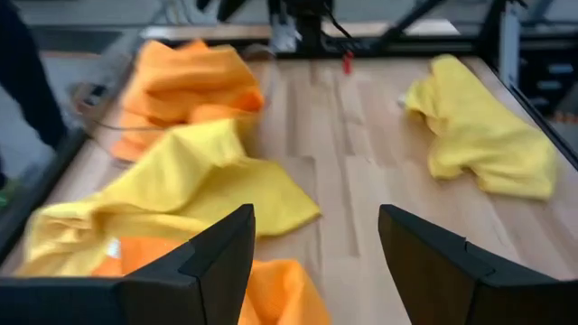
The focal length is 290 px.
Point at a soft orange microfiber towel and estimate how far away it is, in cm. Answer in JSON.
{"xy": [193, 85], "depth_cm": 37.3}
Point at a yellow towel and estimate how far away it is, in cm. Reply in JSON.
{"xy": [486, 143], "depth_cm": 39.5}
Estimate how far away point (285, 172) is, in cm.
40.4
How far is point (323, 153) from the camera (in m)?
0.435
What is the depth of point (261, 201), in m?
0.376
